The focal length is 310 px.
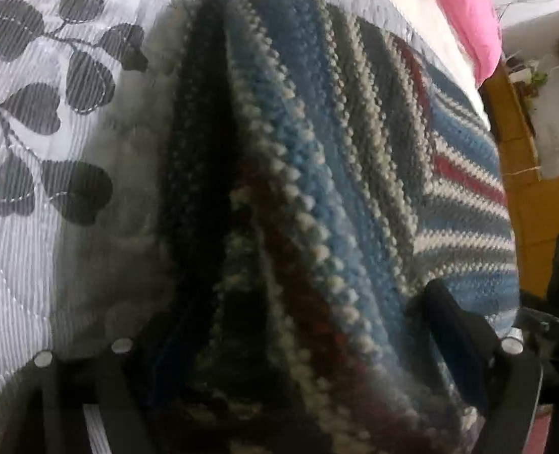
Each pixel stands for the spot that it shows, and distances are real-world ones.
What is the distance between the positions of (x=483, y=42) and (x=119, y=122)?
41.40 inches

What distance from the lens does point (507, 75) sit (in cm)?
157.7

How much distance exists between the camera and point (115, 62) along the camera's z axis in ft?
0.298

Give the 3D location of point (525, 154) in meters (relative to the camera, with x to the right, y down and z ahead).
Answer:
(1.569, -0.449, 1.507)

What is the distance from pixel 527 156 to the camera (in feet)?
4.913

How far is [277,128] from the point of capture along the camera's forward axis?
0.087 metres

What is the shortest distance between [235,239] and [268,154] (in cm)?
3.0

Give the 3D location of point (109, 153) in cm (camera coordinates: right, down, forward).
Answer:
(-5.7, -2.3, 9.1)

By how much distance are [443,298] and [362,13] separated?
239 mm

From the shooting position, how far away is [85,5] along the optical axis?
7.6 cm

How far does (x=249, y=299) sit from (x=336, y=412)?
0.044m

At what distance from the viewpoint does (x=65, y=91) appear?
7.5 centimetres

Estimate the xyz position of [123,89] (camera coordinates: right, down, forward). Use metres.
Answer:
(-0.058, -0.048, 0.095)

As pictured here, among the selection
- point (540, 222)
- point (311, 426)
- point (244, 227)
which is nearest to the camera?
point (311, 426)

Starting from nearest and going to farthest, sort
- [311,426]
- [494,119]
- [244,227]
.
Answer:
1. [311,426]
2. [244,227]
3. [494,119]

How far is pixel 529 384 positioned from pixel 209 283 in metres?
0.098

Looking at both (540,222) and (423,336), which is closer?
(423,336)

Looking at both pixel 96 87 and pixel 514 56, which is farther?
pixel 514 56

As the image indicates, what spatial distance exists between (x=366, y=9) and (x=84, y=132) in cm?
25.3

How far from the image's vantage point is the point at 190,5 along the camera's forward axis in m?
0.116

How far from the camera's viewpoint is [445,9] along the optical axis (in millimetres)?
600

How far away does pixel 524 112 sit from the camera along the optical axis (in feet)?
5.317

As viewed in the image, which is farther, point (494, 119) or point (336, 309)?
point (494, 119)
